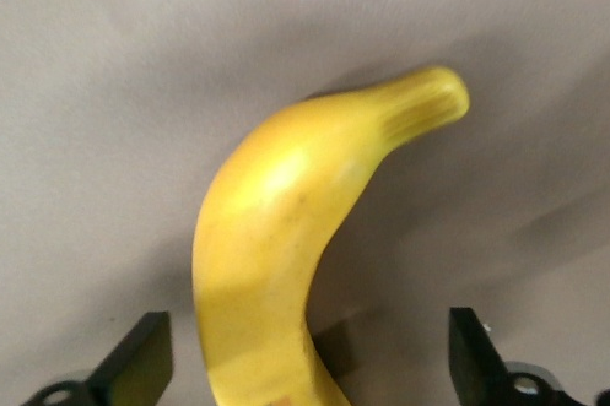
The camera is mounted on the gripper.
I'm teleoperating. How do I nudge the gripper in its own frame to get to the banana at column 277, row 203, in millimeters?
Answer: 6 to the left; 50 up; 36 back
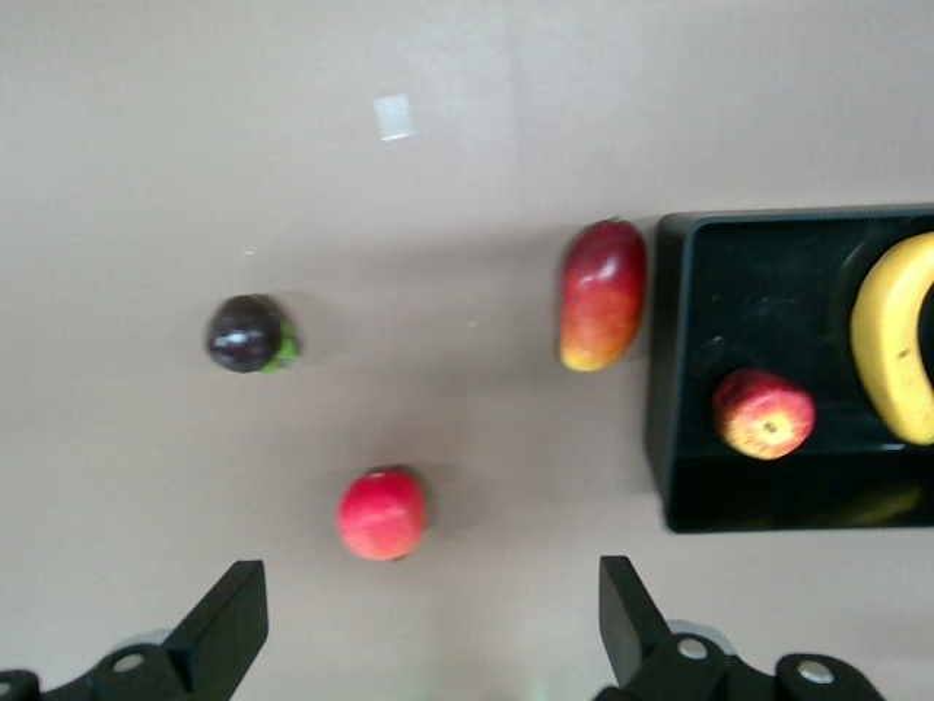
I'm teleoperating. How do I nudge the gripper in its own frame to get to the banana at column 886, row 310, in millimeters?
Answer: 332 to the right; 74 up; 279 forward
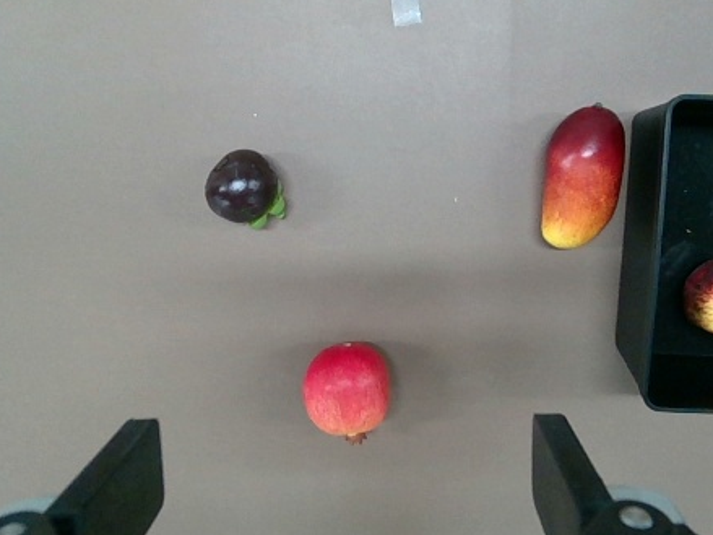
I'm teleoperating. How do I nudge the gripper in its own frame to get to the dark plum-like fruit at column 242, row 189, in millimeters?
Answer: 111 to the left; 33 up; 359 forward
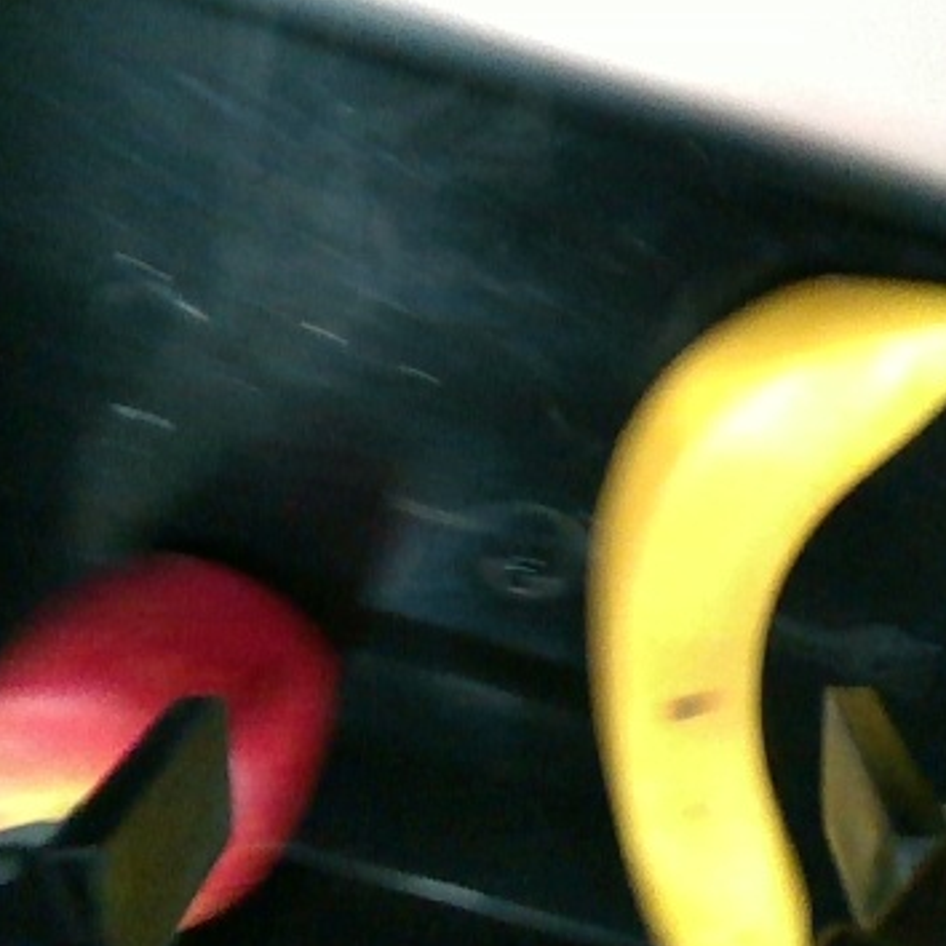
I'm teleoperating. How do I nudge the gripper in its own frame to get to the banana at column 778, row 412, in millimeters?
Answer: 44 to the right; 43 up; 35 forward
